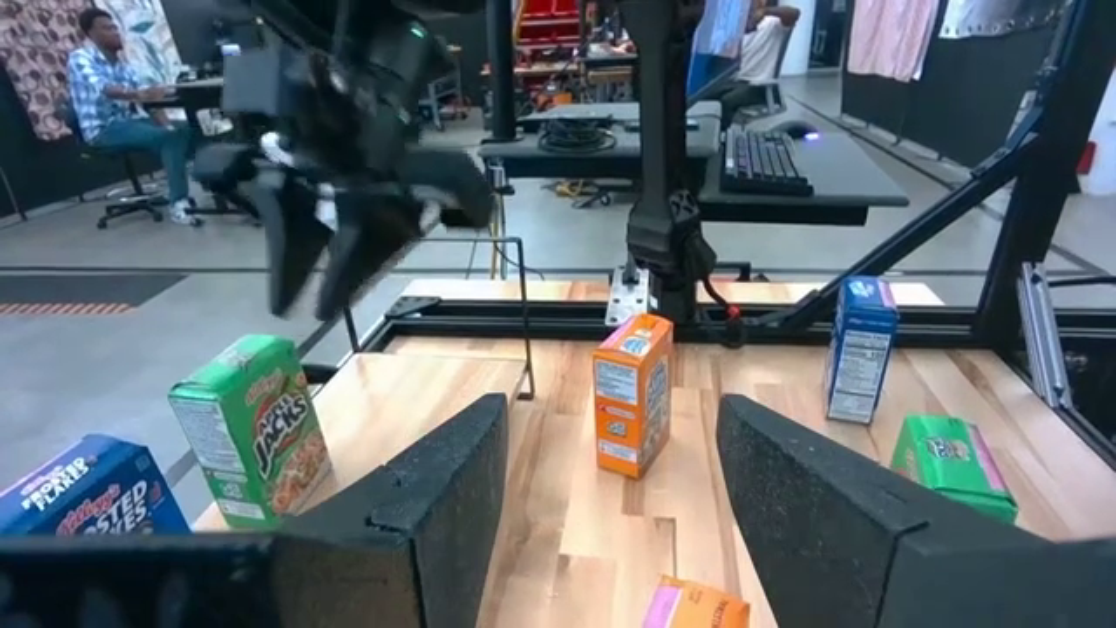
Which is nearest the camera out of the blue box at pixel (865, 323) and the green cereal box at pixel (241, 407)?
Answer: Pretty sure it's the green cereal box.
